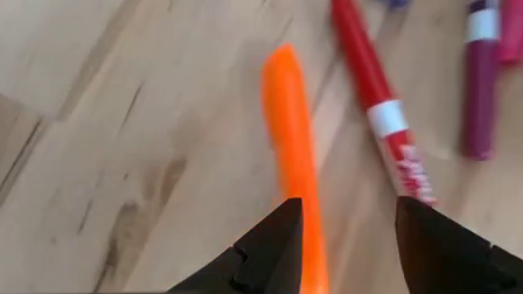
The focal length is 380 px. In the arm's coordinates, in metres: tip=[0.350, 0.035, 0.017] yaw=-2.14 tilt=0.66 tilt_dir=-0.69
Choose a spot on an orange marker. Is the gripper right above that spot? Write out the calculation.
Orange marker: pixel (285, 105)
Spot straight below the gripper: (342, 221)
Error right in the picture ≈ -0.021 m
Error up in the picture ≈ 0.039 m
Picture right, in the arm's axes = (cos(yaw), sin(yaw)) = (cos(-2.14), sin(-2.14)) = (-0.539, -0.842)
Picture up, in the arm's axes = (-sin(yaw), cos(yaw)) = (0.842, -0.539)
Move = error right × picture right + error up × picture up = -0.021 × (-0.539, -0.842) + 0.039 × (0.842, -0.539) = (0.044, -0.003) m
Target = tip + move = (0.350, 0.035) + (0.044, -0.003) = (0.394, 0.032) m
Length of the move = √(0.044² + (-0.003)²) = 0.044 m
Lined up (within 0.02 m)? 0.044 ≥ 0.02, so no
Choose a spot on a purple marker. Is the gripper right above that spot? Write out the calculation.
Purple marker: pixel (482, 32)
Spot straight below the gripper: (342, 221)
Error right in the picture ≈ 0.054 m
Error up in the picture ≈ 0.072 m
Picture right, in the arm's axes = (cos(yaw), sin(yaw)) = (cos(-2.14), sin(-2.14)) = (-0.539, -0.842)
Picture up, in the arm's axes = (-sin(yaw), cos(yaw)) = (0.842, -0.539)
Move = error right × picture right + error up × picture up = 0.054 × (-0.539, -0.842) + 0.072 × (0.842, -0.539) = (0.032, -0.084) m
Target = tip + move = (0.350, 0.035) + (0.032, -0.084) = (0.382, -0.049) m
Length of the move = √(0.032² + (-0.084)²) = 0.090 m
Lined up (within 0.02 m)? 0.090 ≥ 0.02, so no
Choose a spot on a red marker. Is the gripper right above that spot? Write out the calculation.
Red marker: pixel (382, 106)
Spot straight below the gripper: (342, 221)
Error right in the picture ≈ 0.013 m
Error up in the picture ≈ 0.039 m
Picture right, in the arm's axes = (cos(yaw), sin(yaw)) = (cos(-2.14), sin(-2.14)) = (-0.539, -0.842)
Picture up, in the arm's axes = (-sin(yaw), cos(yaw)) = (0.842, -0.539)
Move = error right × picture right + error up × picture up = 0.013 × (-0.539, -0.842) + 0.039 × (0.842, -0.539) = (0.026, -0.032) m
Target = tip + move = (0.350, 0.035) + (0.026, -0.032) = (0.376, 0.003) m
Length of the move = √(0.026² + (-0.032)²) = 0.041 m
Lined up (within 0.02 m)? 0.041 ≥ 0.02, so no
